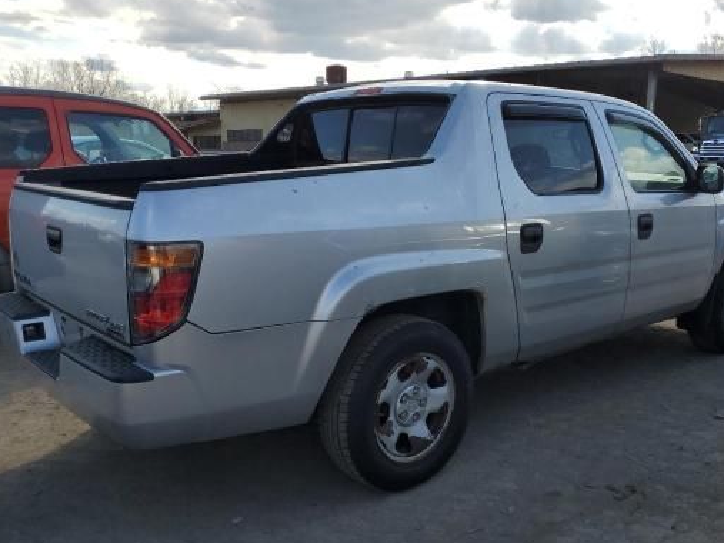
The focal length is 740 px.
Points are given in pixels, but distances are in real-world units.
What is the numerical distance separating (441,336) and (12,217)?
2.28m

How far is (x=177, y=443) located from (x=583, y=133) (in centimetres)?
284

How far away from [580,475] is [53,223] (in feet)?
8.95

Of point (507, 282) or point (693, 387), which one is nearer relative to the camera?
point (507, 282)

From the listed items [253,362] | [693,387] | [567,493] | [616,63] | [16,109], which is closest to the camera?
[253,362]

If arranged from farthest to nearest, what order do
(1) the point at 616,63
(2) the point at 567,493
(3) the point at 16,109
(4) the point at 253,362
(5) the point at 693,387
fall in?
(1) the point at 616,63, (3) the point at 16,109, (5) the point at 693,387, (2) the point at 567,493, (4) the point at 253,362

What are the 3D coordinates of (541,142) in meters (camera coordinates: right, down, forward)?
(0.98, -0.70, 4.00)

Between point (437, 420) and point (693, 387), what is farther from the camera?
point (693, 387)

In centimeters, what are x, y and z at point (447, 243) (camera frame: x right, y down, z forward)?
(39, -13, 338)

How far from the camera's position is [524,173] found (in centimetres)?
382

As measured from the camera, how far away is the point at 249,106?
115 ft

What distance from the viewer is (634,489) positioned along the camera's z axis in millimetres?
3468

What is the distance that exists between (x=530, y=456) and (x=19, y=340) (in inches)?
101

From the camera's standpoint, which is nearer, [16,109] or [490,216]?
[490,216]

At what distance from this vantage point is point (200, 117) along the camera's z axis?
41.5m

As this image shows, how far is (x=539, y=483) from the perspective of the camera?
11.6 ft

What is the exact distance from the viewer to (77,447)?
4008 millimetres

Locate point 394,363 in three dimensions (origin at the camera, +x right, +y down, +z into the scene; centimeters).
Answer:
(14, 40, 325)

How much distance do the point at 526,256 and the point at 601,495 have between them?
1195 millimetres

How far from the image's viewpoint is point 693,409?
14.6 ft

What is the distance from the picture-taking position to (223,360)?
2.84 metres

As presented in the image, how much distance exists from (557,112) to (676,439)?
1936 mm

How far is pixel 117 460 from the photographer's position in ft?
12.6
